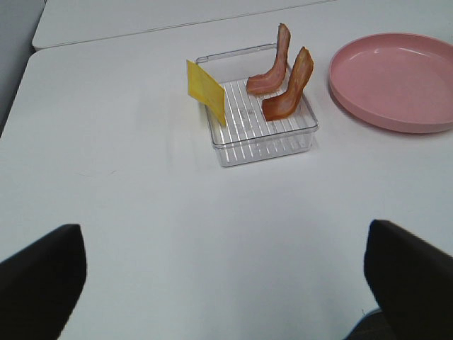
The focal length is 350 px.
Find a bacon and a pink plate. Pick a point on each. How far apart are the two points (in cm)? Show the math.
Bacon: at (266, 83), depth ≈ 53.5 cm
Pink plate: at (391, 78), depth ≈ 53.5 cm
Offset across the image ≈ 18.9 cm
Depth offset = 53.5 − 53.5 = 0.0 cm
Total distance = √(offset across the image² + depth offset²) = √(18.9² + 0.0²) = 18.9 cm
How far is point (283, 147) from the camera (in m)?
0.453
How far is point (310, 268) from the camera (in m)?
0.362
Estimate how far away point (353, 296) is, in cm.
34.0
